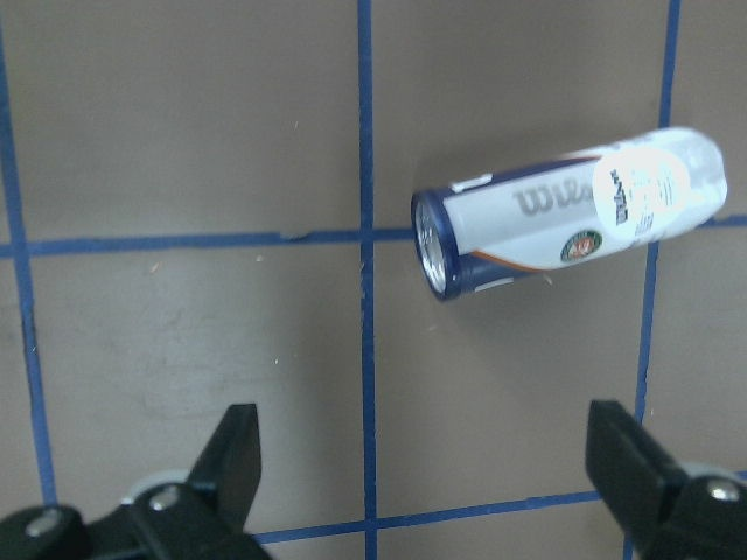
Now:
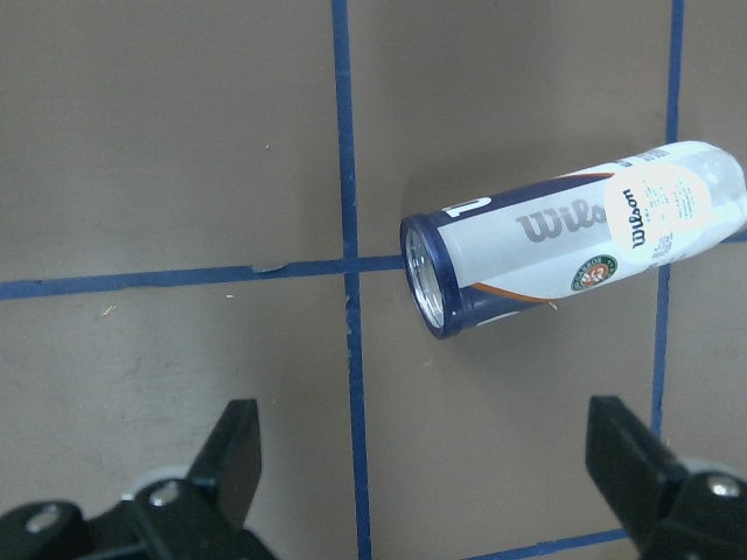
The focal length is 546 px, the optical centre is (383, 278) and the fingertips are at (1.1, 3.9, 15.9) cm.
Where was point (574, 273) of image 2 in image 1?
[563, 246]
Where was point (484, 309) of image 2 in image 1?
[481, 275]
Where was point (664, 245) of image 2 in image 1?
[646, 224]
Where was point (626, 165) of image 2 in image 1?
[615, 148]
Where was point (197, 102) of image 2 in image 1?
[236, 84]
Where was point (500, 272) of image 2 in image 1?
[496, 241]
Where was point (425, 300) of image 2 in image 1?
[431, 268]
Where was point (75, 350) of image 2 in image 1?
[126, 301]
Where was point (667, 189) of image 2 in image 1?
[650, 172]
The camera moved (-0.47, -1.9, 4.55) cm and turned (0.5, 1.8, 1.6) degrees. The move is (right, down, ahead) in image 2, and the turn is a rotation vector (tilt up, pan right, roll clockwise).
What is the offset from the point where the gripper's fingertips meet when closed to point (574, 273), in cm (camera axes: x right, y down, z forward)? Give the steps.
Match in image 1: (563, 246)
Lens distortion: small
Without the rotation = (563, 246) rotated by (-0.5, -1.8, -1.6) degrees = (543, 246)
Shift in x = 543 - 574 = -31 px
Pixels from centre = 543 - 383 = 160 px
Depth = (focal length × move right - pixels from centre × move ahead) / shift = (546 × (-0.47) - 160 × 4.55) / (-31) = (-256.62 - 728) / (-31) = -984.62 / (-31) = 31.8 cm
Right of the camera = (x - centre x) × depth / focal length = (574 - 383) × 31.8 / 546 = 11.1 cm
Down from the camera = (y - centre y) × depth / focal length = (273 - 278) × 31.8 / 546 = -0.3 cm
From the fingertips = (right, down, depth) - fingertips = (11.1, -0.3, 31.8) - (1.1, 3.9, 15.9) = (10.0, -4.2, 15.9) cm
Between the fingers? no
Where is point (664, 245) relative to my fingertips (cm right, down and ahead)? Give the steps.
Match in image 1: (646, 224)
Lens distortion: small
Without the rotation = (646, 224) rotated by (-0.5, -1.8, -1.6) degrees = (623, 223)
Shift in x = 623 - 664 = -41 px
Pixels from centre = 623 - 383 = 240 px
Depth = (focal length × move right - pixels from centre × move ahead) / shift = (546 × (-0.47) - 240 × 4.55) / (-41) = (-256.62 - 1092) / (-41) = -1348.62 / (-41) = 32.9 cm
Right of the camera = (x - centre x) × depth / focal length = (664 - 383) × 32.9 / 546 = 16.9 cm
Down from the camera = (y - centre y) × depth / focal length = (245 - 278) × 32.9 / 546 = -2.0 cm
From the fingertips = (right, down, depth) - fingertips = (16.9, -2.0, 32.9) - (1.1, 3.9, 15.9) = (15.8, -5.9, 17.0) cm
Between the fingers? no
